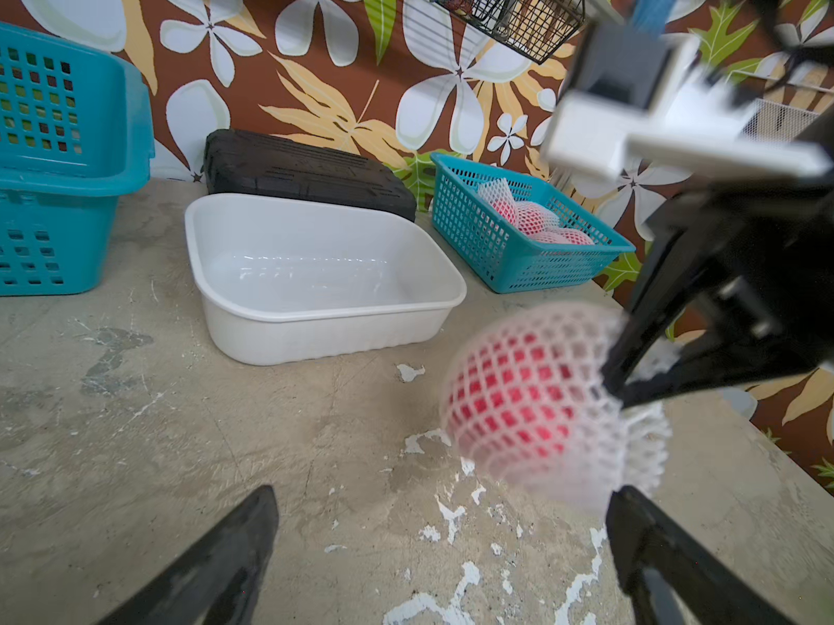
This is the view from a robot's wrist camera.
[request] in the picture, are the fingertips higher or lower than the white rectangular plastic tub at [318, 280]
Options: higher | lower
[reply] lower
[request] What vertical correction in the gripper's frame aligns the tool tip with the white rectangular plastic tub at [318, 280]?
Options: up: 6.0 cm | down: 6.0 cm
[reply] down: 6.0 cm
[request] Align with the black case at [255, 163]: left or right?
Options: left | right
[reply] left
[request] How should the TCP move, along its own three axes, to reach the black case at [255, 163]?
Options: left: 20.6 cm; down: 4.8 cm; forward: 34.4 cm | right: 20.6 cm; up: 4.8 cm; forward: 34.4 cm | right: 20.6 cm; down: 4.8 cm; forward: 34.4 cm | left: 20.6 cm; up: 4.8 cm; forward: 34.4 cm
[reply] left: 20.6 cm; up: 4.8 cm; forward: 34.4 cm
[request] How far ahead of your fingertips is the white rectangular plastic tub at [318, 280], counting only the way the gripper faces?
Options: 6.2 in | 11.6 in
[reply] 11.6 in
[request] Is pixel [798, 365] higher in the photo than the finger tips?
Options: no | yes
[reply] yes
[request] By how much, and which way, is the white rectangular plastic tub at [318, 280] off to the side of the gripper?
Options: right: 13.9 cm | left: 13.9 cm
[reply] left: 13.9 cm
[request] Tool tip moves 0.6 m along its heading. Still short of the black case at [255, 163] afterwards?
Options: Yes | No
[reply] No
